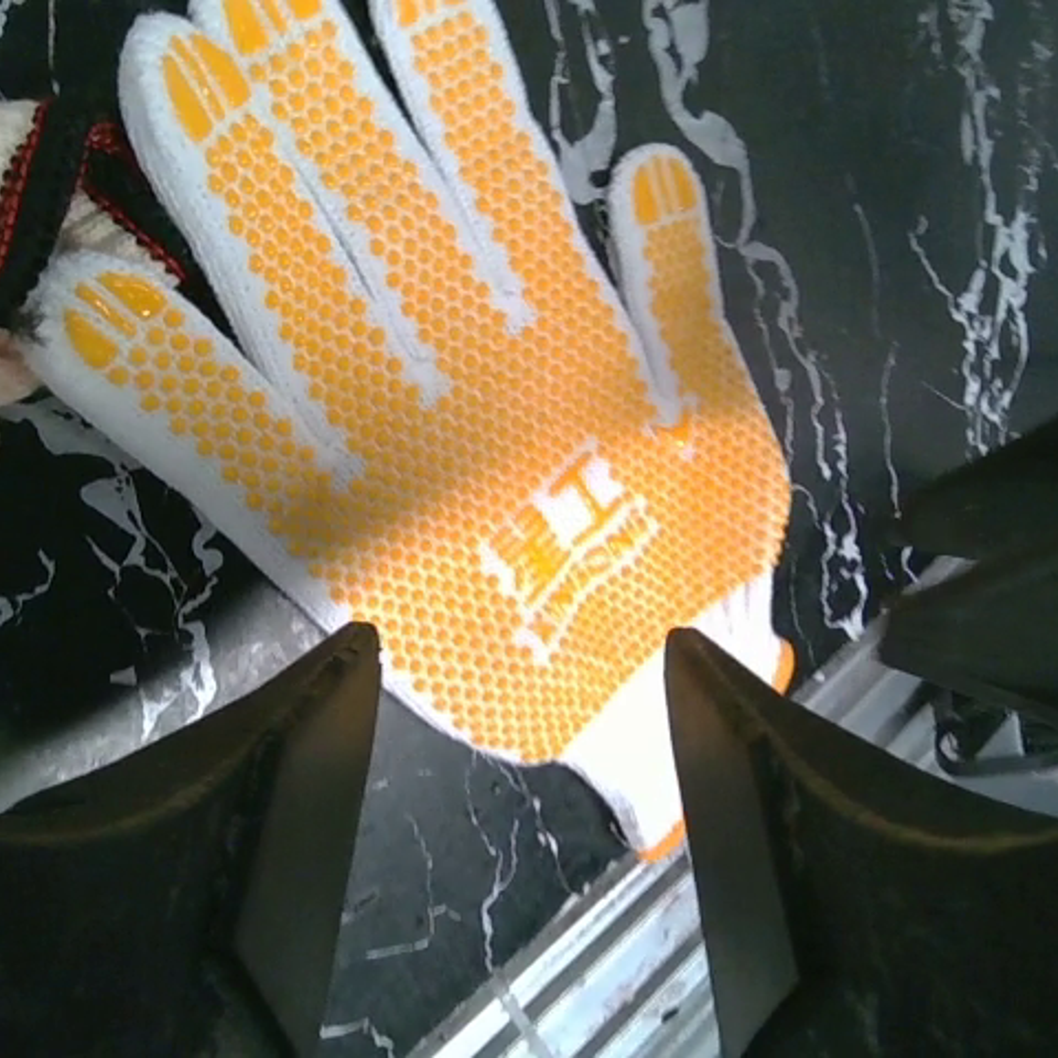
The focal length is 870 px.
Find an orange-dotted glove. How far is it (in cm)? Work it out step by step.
Location: (481, 461)
Edge pixels: (121, 96), (767, 605)
Size in the image = sqrt((767 - 121)^2 + (605 - 96)^2) = 822 px
Real size: about 18.7 cm
Distance from the camera = focal length * real size / size in the image = 870 * 18.7 / 822 = 19.8 cm
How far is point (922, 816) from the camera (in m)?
0.068
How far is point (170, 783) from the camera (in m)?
0.079
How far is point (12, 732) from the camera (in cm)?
15.2
